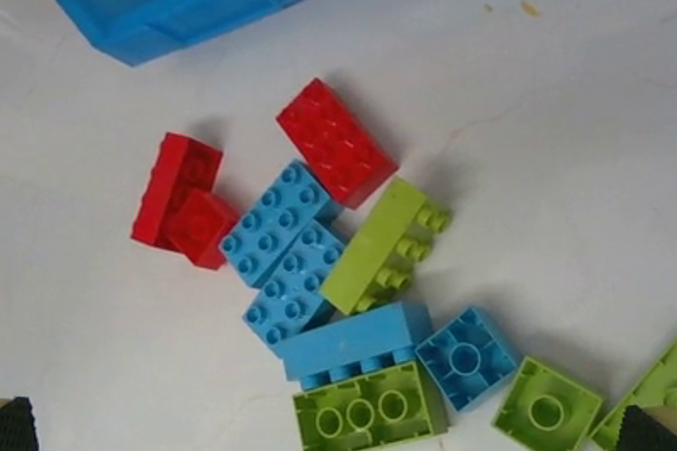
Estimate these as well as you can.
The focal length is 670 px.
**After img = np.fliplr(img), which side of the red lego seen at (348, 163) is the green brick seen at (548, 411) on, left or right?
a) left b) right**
a

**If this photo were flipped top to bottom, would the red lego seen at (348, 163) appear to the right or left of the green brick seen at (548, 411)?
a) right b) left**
b

